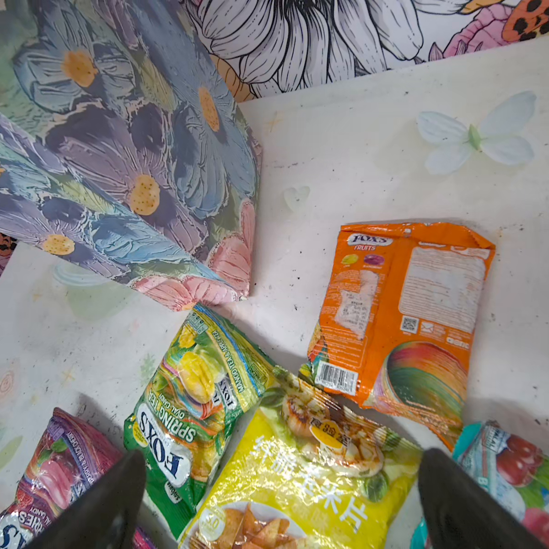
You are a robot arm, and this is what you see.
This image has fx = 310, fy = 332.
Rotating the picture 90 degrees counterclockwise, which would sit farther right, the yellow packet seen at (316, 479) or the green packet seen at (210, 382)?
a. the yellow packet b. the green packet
a.

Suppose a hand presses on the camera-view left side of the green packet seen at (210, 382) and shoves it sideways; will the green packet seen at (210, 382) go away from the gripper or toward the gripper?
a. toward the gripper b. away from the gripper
a.

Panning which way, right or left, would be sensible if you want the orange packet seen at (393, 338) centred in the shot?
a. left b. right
b.

